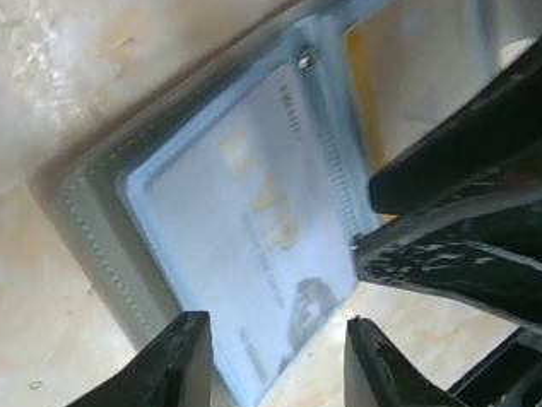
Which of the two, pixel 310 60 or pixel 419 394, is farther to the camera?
pixel 310 60

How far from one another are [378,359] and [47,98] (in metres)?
0.097

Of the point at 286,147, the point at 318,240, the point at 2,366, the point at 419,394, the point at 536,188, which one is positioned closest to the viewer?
the point at 419,394

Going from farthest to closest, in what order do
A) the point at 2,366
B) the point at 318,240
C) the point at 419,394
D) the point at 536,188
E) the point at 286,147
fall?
the point at 318,240 → the point at 286,147 → the point at 2,366 → the point at 536,188 → the point at 419,394

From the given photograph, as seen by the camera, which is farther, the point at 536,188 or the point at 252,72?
the point at 252,72

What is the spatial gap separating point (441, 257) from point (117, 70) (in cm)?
9.1

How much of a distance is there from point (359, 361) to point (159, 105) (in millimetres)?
92

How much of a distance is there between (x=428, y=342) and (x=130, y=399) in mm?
234

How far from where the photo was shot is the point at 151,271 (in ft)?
0.626

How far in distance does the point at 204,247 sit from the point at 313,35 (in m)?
0.062

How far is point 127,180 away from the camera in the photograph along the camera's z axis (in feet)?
0.557

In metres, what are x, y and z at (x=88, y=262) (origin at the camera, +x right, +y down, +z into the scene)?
(-0.046, 0.015, 0.185)

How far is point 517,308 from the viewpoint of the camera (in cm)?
18.7

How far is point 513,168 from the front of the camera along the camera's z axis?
16.1 cm

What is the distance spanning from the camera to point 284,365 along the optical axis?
0.229 meters

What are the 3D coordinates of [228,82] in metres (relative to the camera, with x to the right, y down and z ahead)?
(-0.011, -0.029, 0.183)

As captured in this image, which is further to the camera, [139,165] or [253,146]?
[253,146]

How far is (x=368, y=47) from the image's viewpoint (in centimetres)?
20.8

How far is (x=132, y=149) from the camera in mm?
176

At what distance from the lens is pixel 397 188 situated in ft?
0.686

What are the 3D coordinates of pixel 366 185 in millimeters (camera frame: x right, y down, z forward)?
(29, -5, 228)

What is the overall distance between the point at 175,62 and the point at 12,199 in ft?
0.167

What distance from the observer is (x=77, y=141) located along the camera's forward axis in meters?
0.173
